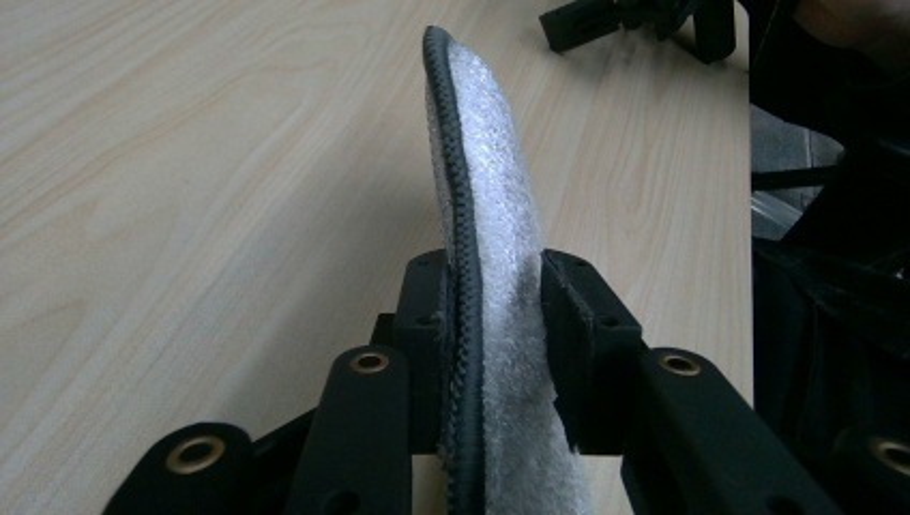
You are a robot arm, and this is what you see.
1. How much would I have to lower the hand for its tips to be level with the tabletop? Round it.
approximately 6 cm
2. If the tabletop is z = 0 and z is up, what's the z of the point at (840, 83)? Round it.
approximately 2 cm
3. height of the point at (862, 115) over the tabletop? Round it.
approximately 2 cm
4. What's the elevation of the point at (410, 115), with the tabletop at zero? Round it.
approximately 0 cm
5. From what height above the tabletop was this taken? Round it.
approximately 16 cm
